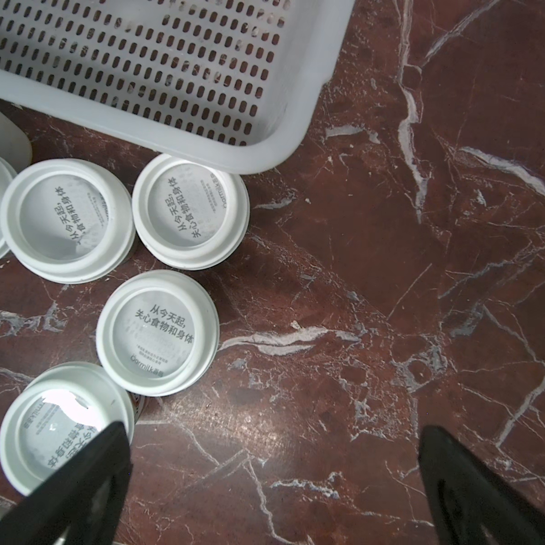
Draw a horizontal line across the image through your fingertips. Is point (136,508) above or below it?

Below

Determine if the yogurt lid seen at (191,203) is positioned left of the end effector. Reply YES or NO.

YES

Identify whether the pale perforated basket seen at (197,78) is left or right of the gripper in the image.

Left

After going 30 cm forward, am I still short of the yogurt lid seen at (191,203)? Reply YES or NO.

NO

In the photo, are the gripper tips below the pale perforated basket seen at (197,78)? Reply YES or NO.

YES

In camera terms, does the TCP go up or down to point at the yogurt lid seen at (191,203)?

Up

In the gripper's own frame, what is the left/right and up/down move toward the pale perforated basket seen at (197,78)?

Left 6.8 cm / up 10.6 cm

